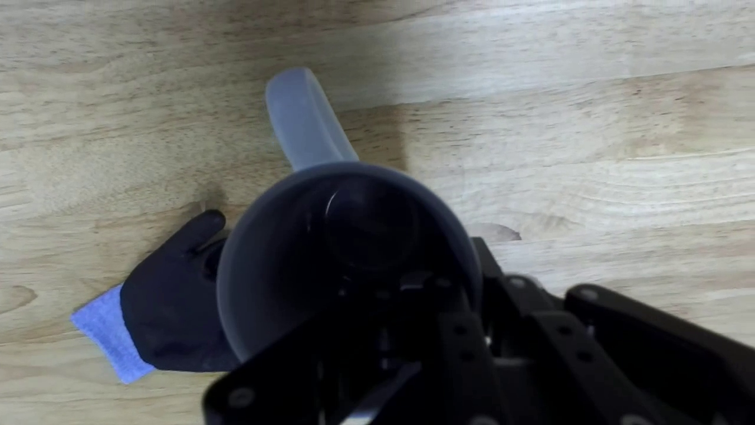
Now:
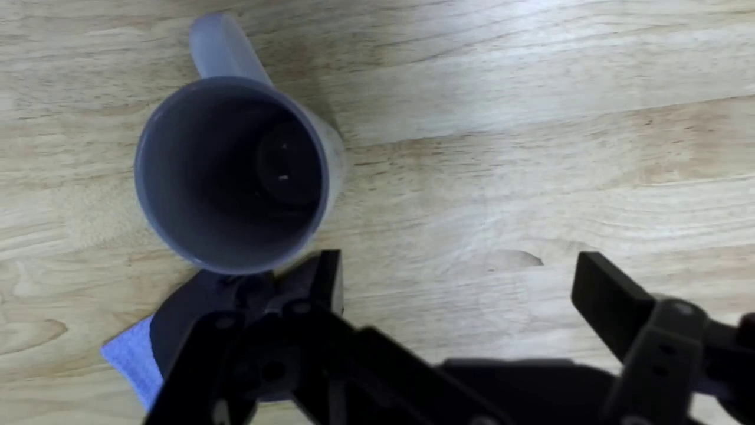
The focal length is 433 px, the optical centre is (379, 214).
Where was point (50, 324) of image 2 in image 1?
[18, 290]
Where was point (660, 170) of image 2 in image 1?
[646, 143]
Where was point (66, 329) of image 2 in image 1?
[35, 296]
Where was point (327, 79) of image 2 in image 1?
[298, 37]
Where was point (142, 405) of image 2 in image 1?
[117, 372]
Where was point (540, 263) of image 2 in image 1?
[518, 238]
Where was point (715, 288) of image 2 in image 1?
[694, 266]
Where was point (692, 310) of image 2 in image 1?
on the gripper
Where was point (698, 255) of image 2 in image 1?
[679, 231]
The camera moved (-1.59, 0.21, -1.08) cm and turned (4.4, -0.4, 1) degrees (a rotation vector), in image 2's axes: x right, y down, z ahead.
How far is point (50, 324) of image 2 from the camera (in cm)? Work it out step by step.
In image 1: (18, 290)
Lens distortion: small
With the camera's turn undone = (18, 290) rotated by (-4.4, 0.4, -1) degrees = (19, 331)
Parallax in x = 19 - 50 = -31 px
Pixels from centre = 19 - 379 = -360 px
Depth = (focal length × move right - pixels from centre × move ahead) / parallax = (433 × (-1.59) - (-360) × (-1.08)) / (-31) = (-688.47 - 388.8) / (-31) = -1077.27 / (-31) = 34.8 cm
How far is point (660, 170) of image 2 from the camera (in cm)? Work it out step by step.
In image 1: (646, 143)
Lens distortion: small
With the camera's turn undone = (646, 143) rotated by (-4.4, 0.4, -1) degrees = (647, 172)
Parallax in x = 647 - 660 = -13 px
Pixels from centre = 647 - 379 = 268 px
Depth = (focal length × move right - pixels from centre × move ahead) / parallax = (433 × (-1.59) - 268 × (-1.08)) / (-13) = (-688.47 - (-289.44)) / (-13) = -399.03 / (-13) = 30.7 cm
